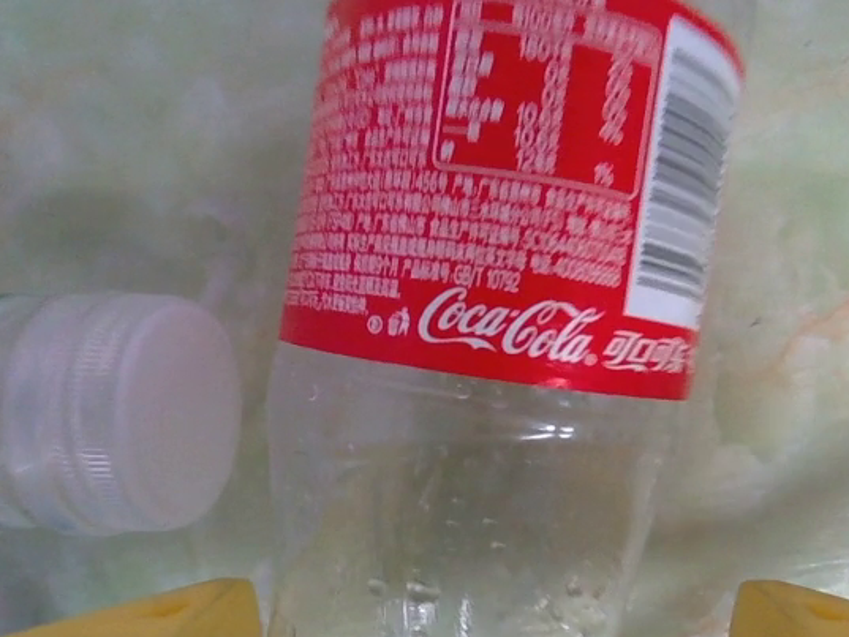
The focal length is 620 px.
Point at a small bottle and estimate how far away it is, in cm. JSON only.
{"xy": [113, 388], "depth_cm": 9.0}
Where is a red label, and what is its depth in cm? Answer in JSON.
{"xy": [513, 177], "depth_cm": 6.9}
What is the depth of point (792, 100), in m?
0.124
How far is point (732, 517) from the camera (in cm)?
12.9
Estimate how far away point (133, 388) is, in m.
0.092
